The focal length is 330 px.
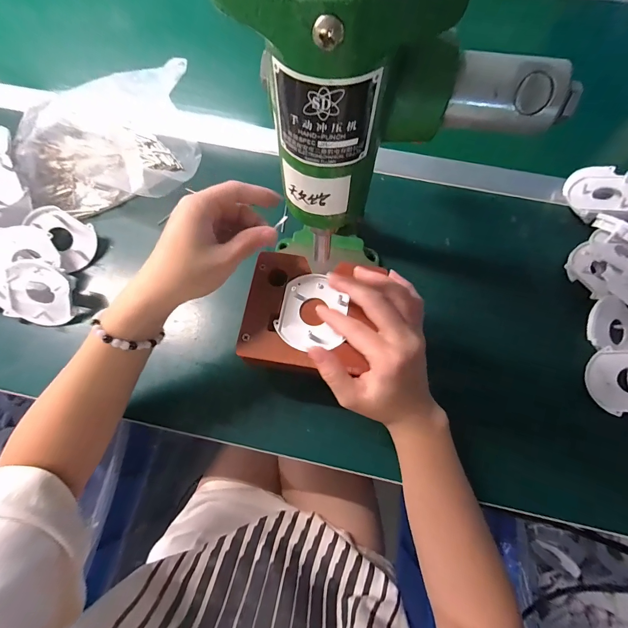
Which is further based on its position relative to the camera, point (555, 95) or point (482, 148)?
point (482, 148)

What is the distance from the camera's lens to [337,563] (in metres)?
0.378

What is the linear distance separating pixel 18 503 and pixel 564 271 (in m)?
0.532

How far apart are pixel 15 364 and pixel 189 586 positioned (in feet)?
1.042

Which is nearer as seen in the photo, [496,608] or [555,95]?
[555,95]

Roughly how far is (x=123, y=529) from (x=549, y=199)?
3.109ft

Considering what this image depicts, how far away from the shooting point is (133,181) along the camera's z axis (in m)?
0.342

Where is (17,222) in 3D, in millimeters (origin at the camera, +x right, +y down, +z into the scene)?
(-319, -98, 355)

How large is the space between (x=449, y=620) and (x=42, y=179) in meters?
0.596

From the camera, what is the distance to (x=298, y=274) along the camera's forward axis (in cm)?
29.6

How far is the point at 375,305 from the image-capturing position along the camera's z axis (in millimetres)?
247

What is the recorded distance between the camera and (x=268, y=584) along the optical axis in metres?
0.339

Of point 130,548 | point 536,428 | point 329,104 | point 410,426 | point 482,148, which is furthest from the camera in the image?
point 130,548

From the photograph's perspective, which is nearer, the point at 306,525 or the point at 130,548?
the point at 306,525

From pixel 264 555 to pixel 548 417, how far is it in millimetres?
345

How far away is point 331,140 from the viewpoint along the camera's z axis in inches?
4.69

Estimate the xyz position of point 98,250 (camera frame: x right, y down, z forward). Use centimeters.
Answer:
(-24.6, -7.3, 37.5)

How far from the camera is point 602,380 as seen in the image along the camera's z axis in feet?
1.033

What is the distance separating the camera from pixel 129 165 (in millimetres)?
342

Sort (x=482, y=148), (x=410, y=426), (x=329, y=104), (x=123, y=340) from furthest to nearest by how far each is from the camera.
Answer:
(x=482, y=148) > (x=410, y=426) > (x=123, y=340) > (x=329, y=104)

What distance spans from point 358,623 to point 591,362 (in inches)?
13.23

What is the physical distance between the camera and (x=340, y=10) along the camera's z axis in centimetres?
8.2

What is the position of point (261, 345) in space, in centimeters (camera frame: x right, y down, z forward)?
(-4.4, 2.7, 27.6)
